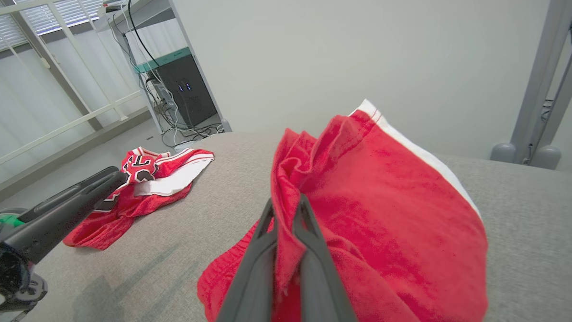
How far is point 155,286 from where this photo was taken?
238 millimetres

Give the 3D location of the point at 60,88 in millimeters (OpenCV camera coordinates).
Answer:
(-2029, -657, 2080)

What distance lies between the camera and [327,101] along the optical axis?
0.704 metres

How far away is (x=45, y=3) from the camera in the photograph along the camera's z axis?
6.198 ft

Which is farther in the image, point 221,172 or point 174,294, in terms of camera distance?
point 221,172

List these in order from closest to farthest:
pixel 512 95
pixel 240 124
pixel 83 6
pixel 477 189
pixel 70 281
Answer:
pixel 477 189 < pixel 70 281 < pixel 512 95 < pixel 240 124 < pixel 83 6

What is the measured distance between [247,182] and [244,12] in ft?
1.891

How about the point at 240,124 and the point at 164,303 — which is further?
the point at 240,124

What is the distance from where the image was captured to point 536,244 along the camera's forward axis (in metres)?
0.179

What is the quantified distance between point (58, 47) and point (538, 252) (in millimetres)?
3039

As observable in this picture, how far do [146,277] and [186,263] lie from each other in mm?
50

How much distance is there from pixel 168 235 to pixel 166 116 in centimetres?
184.9

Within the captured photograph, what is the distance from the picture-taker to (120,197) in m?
0.339

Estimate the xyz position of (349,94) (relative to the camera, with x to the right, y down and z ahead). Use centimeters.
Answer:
(16.9, -17.6, 64.8)

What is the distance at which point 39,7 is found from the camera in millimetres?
1879

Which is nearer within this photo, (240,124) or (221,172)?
(221,172)

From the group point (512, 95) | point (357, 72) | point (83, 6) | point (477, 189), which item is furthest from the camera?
point (83, 6)

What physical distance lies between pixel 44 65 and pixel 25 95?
1.010 ft

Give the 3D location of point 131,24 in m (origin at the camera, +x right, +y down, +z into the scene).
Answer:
(-0.724, -0.639, 1.127)

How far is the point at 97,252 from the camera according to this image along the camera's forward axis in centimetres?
31.7

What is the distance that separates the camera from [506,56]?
42.0 cm

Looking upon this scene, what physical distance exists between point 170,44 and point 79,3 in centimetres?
77.9

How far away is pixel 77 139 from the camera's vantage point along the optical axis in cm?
220.6
